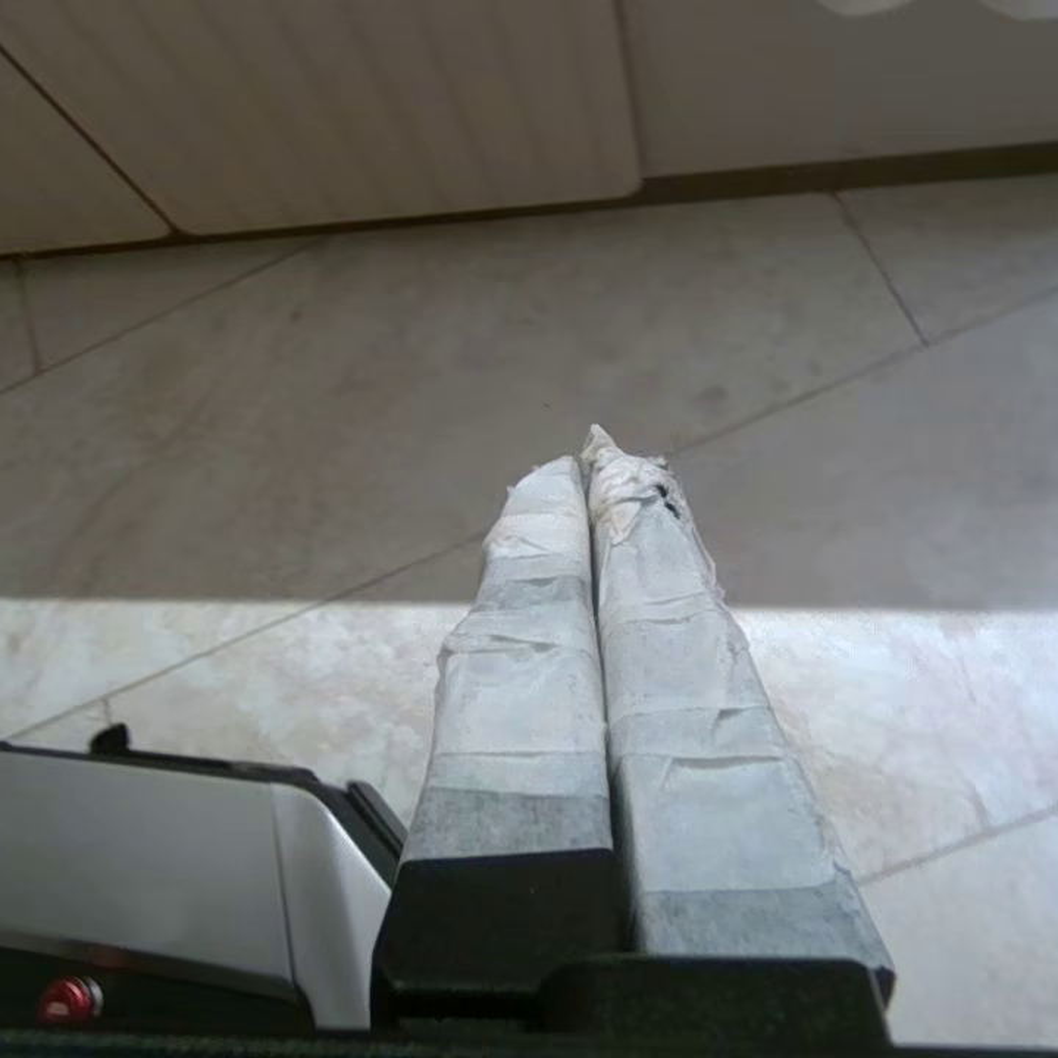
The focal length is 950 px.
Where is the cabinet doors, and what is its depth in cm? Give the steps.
Location: (225, 105)
Endpoints: (72, 117), (629, 117)
Size in the image = 629 - 72 = 557 px
True size ≈ 42.4 cm
Depth = focal length × true size / size in the image = 950 × 42.4 / 557 = 72.3 cm
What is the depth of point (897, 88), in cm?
66.5
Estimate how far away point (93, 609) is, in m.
0.839
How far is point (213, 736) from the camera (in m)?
0.777
